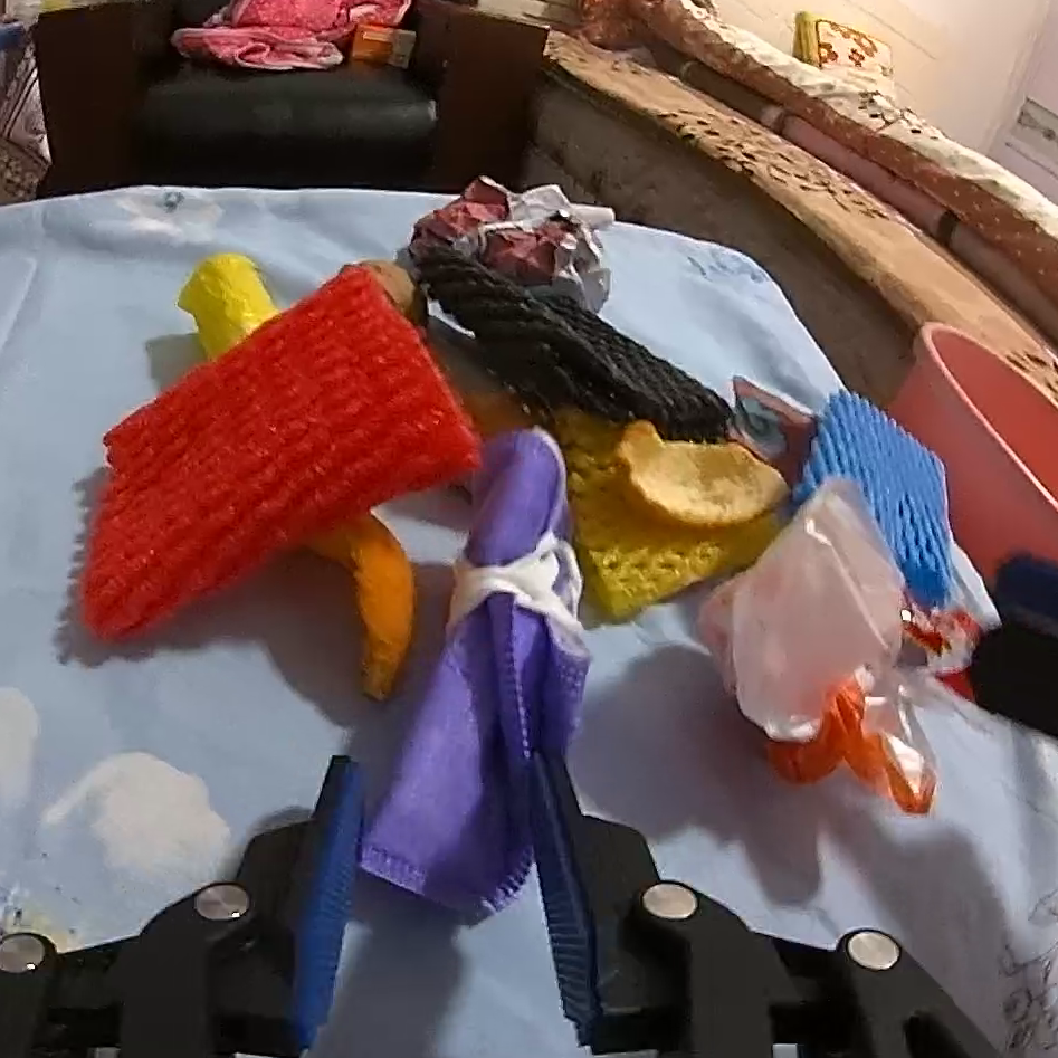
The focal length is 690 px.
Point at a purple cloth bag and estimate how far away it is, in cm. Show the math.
Location: (507, 680)
Edges: (443, 653), (582, 696)
Span in the image = √((582 − 443)² + (696 − 653)²) = 145 px
Actual span ≈ 2.8 cm
Depth = focal length × actual span ÷ span in the image = 690 × 2.8 ÷ 145 = 13.3 cm
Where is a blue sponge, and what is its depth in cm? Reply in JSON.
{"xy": [861, 444], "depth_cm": 18.9}
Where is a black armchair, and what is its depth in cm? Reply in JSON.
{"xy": [129, 111], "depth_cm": 86.5}
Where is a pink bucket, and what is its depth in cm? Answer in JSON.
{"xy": [1029, 484], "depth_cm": 22.0}
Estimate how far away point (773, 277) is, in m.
0.634
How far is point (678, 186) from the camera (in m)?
0.752
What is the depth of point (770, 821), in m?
0.148
